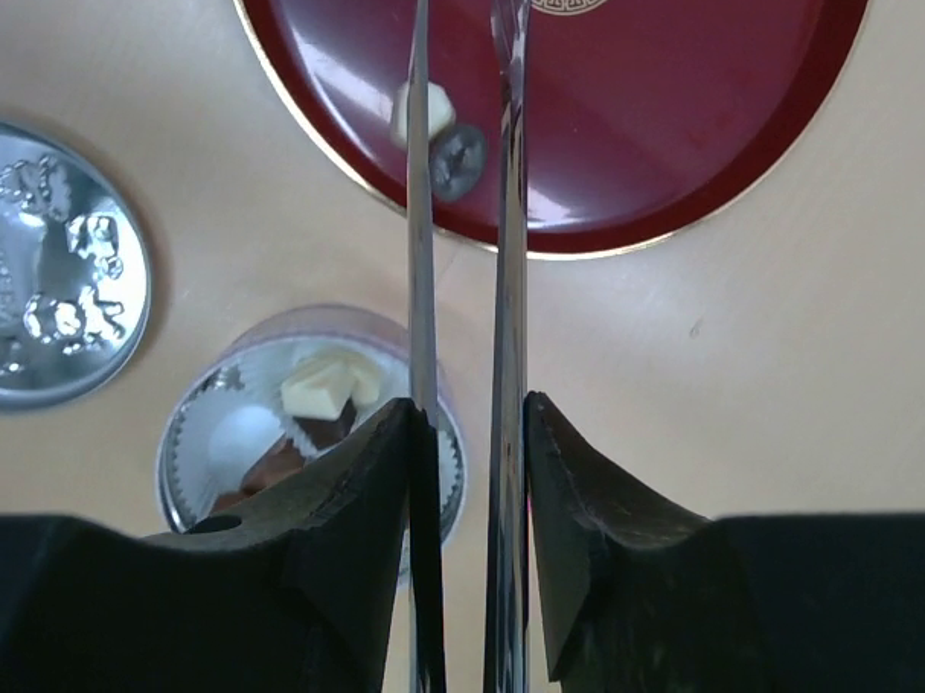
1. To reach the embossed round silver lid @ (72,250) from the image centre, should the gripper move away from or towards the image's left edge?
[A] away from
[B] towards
B
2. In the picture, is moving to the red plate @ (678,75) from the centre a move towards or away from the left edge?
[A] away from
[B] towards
A
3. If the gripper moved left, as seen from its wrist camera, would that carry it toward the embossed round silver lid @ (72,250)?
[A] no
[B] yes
B
